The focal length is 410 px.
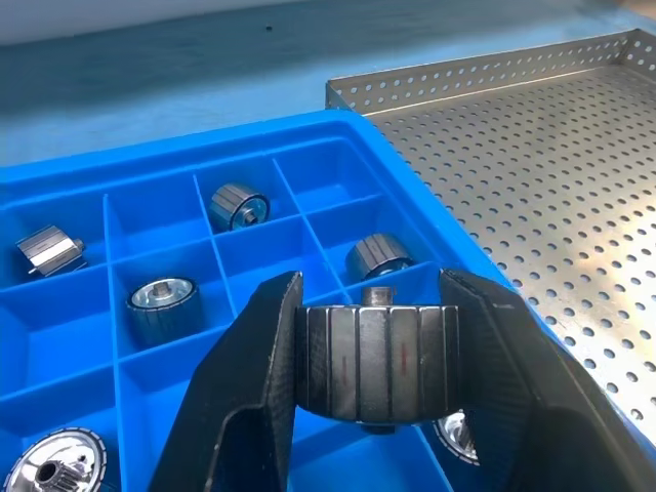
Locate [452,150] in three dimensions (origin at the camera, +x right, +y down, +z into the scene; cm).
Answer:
(10.3, -8.3, 33.9)

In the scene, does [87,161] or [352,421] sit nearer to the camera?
[352,421]

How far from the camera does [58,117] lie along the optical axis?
35.7cm

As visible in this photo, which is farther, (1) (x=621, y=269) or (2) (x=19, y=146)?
(2) (x=19, y=146)

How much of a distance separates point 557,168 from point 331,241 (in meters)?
0.210

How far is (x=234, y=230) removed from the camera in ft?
0.789

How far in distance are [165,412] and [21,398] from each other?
0.054 meters

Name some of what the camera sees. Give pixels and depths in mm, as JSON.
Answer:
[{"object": "metal roller", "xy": [376, 361], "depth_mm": 74}]

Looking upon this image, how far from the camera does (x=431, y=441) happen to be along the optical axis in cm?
16.4

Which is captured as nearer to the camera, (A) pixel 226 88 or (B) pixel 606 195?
(B) pixel 606 195

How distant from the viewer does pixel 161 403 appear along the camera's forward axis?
0.583 ft

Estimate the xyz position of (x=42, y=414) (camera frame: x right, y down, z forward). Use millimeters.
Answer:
(-119, 69, 164)

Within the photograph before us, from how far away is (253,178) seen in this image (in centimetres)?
25.9

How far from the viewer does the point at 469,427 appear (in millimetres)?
77

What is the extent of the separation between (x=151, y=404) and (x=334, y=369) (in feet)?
0.448

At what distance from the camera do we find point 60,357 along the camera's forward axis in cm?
19.5

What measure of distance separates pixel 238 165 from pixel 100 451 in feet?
0.545

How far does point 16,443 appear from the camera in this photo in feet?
0.532
